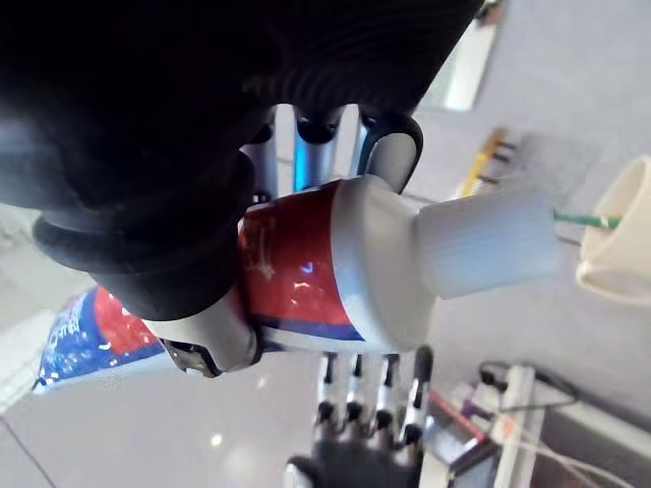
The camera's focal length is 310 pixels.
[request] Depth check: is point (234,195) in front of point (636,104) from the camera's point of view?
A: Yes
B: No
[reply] A: Yes
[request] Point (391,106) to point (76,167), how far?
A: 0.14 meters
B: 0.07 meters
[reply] B: 0.07 meters
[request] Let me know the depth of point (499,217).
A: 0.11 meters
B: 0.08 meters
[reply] B: 0.08 meters
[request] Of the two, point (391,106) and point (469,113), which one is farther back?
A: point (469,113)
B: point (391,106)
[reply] A: point (469,113)
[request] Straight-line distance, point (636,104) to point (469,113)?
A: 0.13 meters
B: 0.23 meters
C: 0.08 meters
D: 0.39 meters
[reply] B: 0.23 meters
